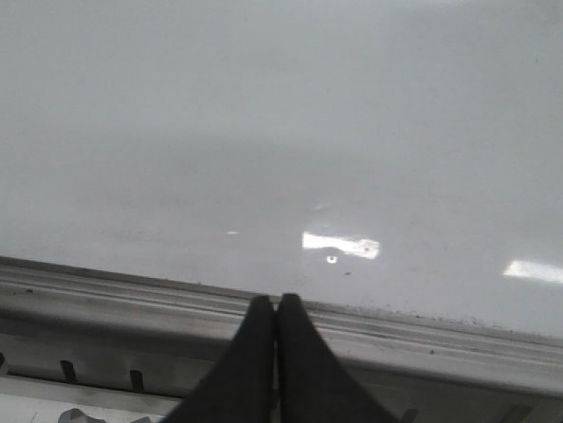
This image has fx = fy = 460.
[request] What distance separates the point at (546, 130) from the point at (442, 60), in centimetres?
[reply] Somewhere around 4.7 cm.
[request] distance from camera to the point at (400, 318), in centimetres?
[reply] I'd estimate 16.6 cm.
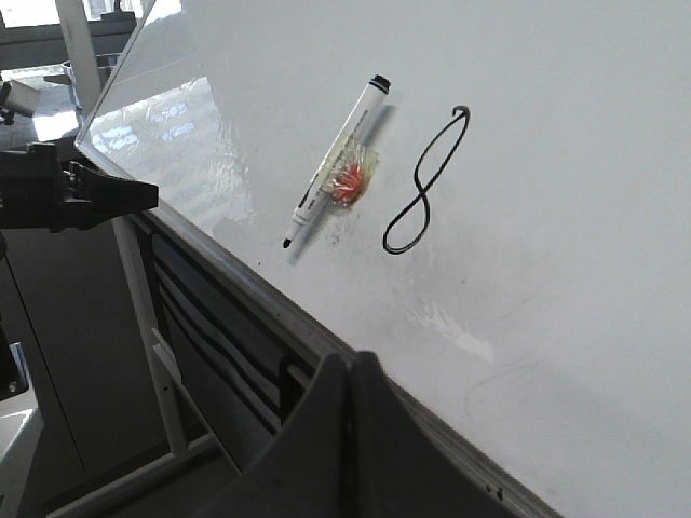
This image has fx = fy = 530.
[request] What distance separates the point at (475, 80) from the point at (104, 131), in centimetres?
[reply] Somewhere around 66.5 cm.
[request] distance from camera to the point at (2, 386), in centimetres?
[reply] I'd estimate 46.4 cm.
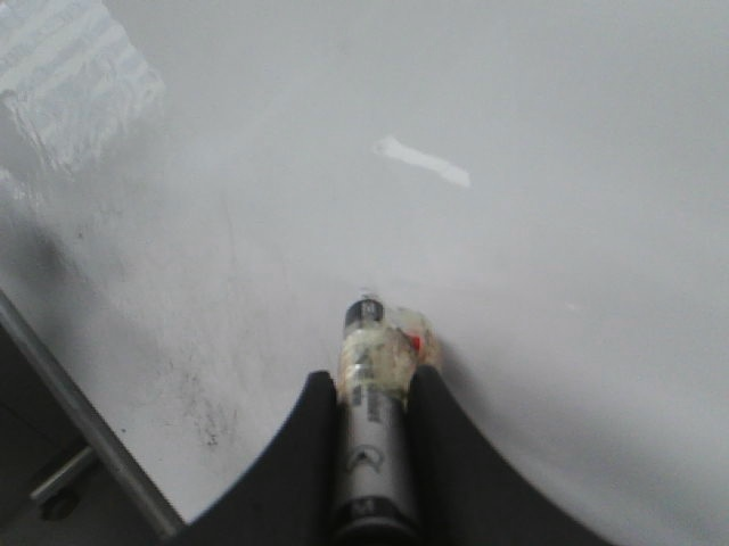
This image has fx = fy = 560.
[request] What distance separates the point at (384, 98) from the point at (597, 158), in centimetres?
[reply] Somewhere around 8.0 cm.
[request] distance from camera to the point at (694, 218), in centimetres?
[reply] I'd estimate 14.7 cm.
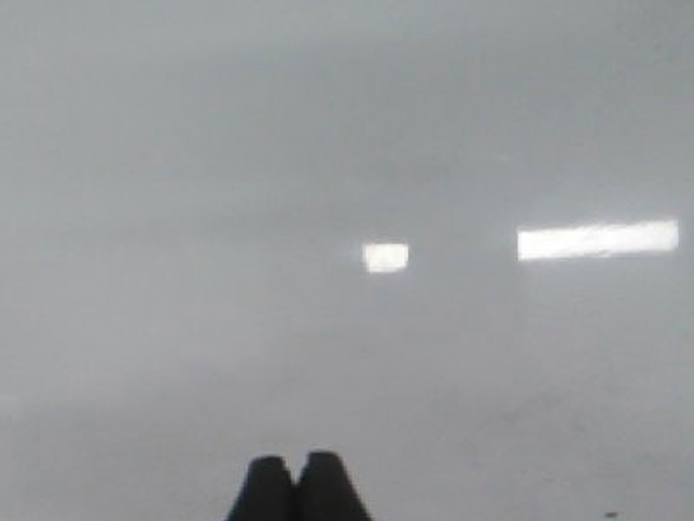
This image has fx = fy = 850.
[request] What distance separates the point at (88, 72) from the point at (321, 202), in centimetres?
[reply] Somewhere around 5.8 cm.
[request] distance from camera to the point at (513, 199), in centimetres?
[reply] I'd estimate 17.6 cm.
